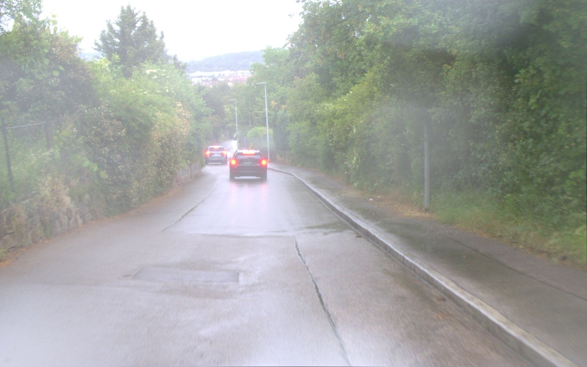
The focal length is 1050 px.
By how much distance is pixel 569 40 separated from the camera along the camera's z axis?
1297cm

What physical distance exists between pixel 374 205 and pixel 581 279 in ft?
43.5

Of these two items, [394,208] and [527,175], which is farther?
[394,208]

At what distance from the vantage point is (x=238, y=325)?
901 cm

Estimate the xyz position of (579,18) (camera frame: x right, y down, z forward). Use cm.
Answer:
(311, -174, 1133)

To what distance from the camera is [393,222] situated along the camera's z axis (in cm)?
1888

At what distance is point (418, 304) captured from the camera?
408 inches

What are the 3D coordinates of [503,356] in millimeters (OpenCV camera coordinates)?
(1582, 1313, 7832)

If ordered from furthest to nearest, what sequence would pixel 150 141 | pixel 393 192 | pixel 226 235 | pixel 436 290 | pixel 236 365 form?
1. pixel 393 192
2. pixel 150 141
3. pixel 226 235
4. pixel 436 290
5. pixel 236 365

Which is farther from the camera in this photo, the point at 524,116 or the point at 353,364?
the point at 524,116

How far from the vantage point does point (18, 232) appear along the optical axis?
1504 centimetres

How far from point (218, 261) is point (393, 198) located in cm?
1226

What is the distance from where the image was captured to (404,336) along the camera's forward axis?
8.64 metres

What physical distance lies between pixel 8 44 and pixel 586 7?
12725 mm

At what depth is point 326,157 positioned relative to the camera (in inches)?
2381

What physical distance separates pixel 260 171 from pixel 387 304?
38368 mm

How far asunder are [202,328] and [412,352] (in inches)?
75.2

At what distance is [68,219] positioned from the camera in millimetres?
18109

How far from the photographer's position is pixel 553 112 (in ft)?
46.1

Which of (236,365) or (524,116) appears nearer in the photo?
(236,365)

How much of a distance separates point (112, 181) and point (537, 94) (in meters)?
11.8

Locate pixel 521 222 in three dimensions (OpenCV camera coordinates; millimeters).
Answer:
(3279, 600, 14947)

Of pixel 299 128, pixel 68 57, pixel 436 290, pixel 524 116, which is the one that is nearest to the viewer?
pixel 436 290
